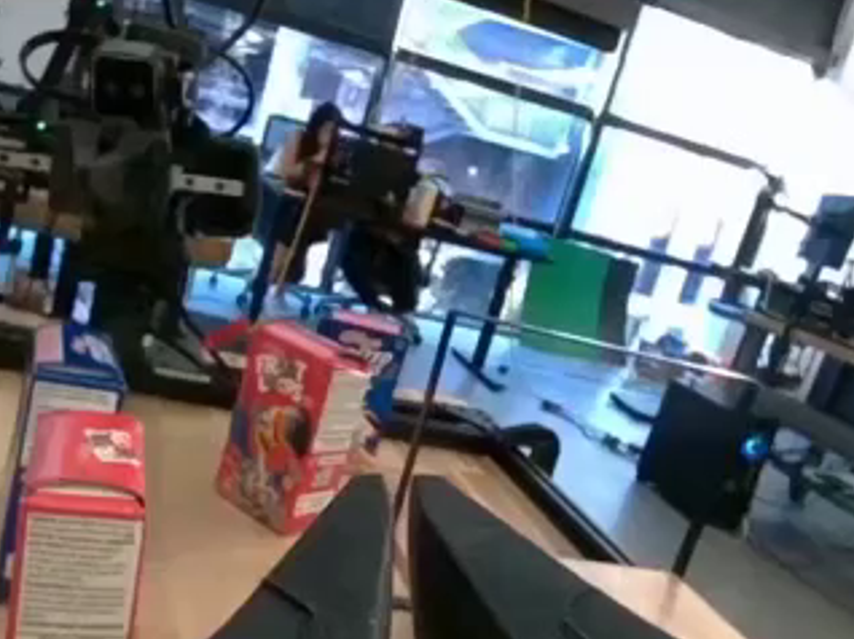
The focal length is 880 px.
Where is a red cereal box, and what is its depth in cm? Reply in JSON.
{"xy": [299, 422], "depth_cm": 55.6}
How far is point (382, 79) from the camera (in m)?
4.443
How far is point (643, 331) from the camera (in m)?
4.790
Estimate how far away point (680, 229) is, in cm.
487.8
